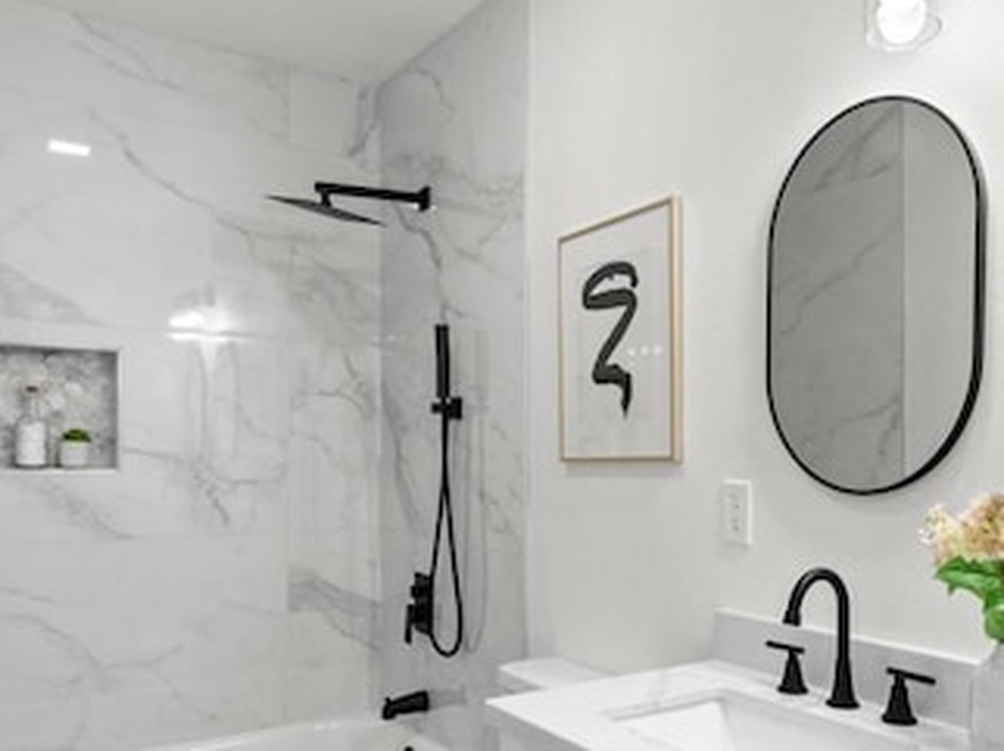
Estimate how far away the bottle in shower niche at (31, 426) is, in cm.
254.1
